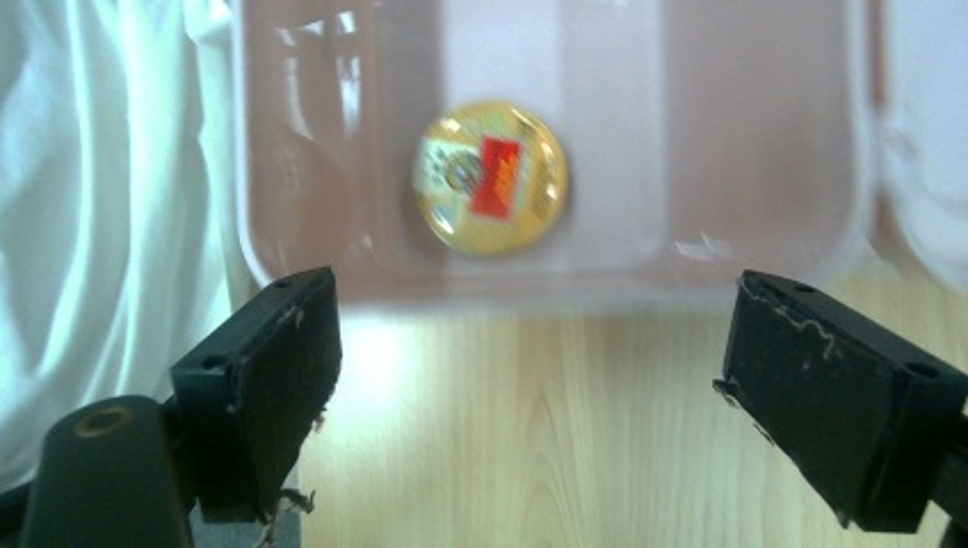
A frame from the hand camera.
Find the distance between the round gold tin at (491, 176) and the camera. ~24.0 cm.
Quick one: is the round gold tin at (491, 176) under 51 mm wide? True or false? False.
